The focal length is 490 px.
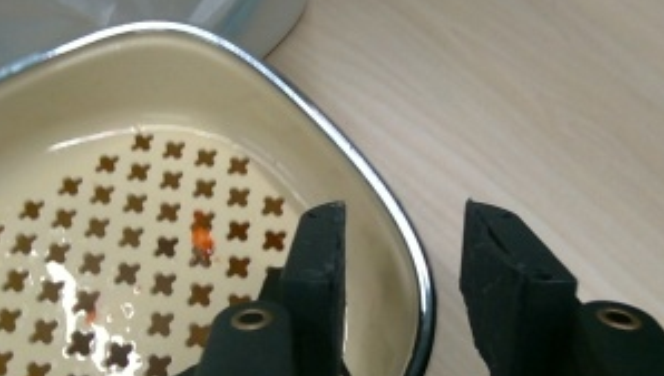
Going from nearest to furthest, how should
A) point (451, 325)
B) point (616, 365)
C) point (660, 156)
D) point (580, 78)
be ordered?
point (616, 365)
point (451, 325)
point (660, 156)
point (580, 78)

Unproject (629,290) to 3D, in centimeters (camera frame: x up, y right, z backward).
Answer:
(-5.1, 15.0, -23.1)

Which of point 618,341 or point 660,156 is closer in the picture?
point 618,341

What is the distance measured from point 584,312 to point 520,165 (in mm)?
213

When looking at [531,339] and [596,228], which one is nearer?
[531,339]

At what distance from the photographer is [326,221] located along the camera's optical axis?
96 mm

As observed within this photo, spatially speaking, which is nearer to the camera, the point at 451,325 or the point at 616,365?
the point at 616,365

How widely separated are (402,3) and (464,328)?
0.730 feet

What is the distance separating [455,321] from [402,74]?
0.156 m

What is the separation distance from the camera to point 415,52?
313 millimetres

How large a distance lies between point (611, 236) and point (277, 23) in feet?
0.743

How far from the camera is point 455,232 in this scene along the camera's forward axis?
25.1 cm

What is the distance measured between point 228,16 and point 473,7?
18.0cm

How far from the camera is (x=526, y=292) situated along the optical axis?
0.072m

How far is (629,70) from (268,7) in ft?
0.746

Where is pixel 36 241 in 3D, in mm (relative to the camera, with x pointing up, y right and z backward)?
(-16, -85, -144)

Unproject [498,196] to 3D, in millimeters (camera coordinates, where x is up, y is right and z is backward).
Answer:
(-5, 92, -261)

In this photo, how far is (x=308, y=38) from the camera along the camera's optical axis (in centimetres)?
32.2

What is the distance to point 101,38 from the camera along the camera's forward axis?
0.152m

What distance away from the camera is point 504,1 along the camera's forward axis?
0.332 m

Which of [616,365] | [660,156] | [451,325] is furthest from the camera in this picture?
[660,156]

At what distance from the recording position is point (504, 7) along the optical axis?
32.9 centimetres

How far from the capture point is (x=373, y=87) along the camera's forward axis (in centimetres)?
30.0
